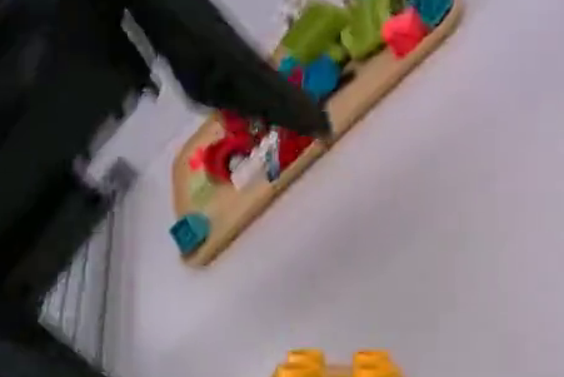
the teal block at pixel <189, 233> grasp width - 4.3 cm
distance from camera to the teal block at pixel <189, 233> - 50.6 cm
